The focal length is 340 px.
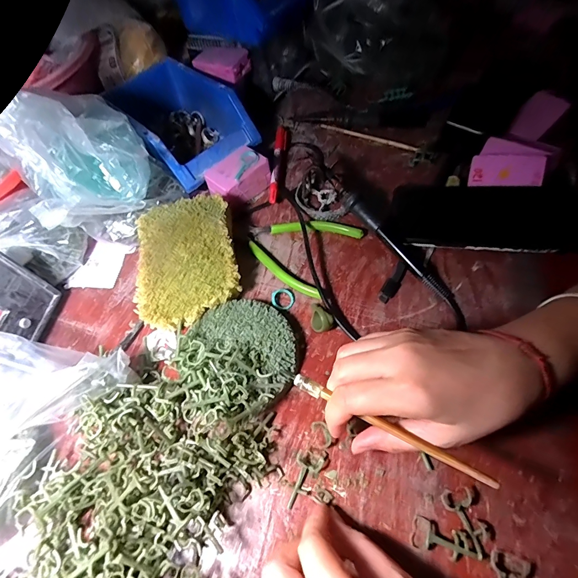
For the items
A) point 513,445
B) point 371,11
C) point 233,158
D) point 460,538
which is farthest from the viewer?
point 371,11

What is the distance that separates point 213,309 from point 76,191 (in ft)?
0.544

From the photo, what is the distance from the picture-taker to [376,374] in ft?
0.744

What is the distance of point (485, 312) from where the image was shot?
32.6 cm

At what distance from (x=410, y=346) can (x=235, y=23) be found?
45.4 cm

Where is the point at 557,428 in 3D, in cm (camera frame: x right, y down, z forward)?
(21.0, 10.9, 26.9)

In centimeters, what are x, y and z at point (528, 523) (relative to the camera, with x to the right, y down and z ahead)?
(16.8, 16.4, 24.2)

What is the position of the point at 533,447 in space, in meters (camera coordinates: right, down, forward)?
(0.187, 0.121, 0.264)

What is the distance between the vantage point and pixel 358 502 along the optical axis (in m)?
0.256

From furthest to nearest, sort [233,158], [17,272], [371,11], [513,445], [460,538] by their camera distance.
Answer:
1. [371,11]
2. [233,158]
3. [17,272]
4. [513,445]
5. [460,538]

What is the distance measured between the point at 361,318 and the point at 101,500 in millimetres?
252

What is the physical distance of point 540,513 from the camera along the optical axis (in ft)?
0.794

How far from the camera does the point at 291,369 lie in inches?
11.85

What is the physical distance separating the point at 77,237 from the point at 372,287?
32.2 centimetres

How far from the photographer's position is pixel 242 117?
42.7 cm

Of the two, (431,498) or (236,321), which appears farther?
(236,321)

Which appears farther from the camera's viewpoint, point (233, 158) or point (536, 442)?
point (233, 158)

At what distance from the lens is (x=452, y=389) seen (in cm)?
20.5

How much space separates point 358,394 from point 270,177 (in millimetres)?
301

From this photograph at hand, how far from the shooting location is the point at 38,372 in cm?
27.4

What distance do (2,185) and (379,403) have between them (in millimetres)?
443

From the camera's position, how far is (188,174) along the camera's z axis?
0.402 metres

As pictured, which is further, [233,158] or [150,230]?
[233,158]
